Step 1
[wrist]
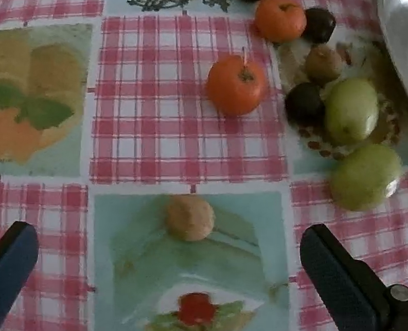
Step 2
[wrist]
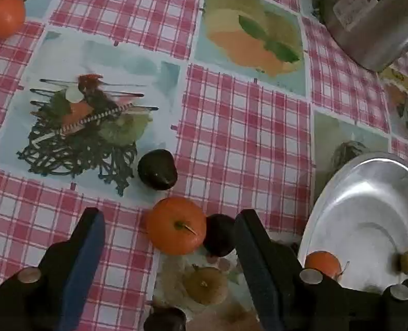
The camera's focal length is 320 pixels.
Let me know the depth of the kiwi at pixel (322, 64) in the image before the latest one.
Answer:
about 0.196 m
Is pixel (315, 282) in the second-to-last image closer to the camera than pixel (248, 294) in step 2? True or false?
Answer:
true
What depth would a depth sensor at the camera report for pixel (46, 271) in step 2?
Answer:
about 0.077 m
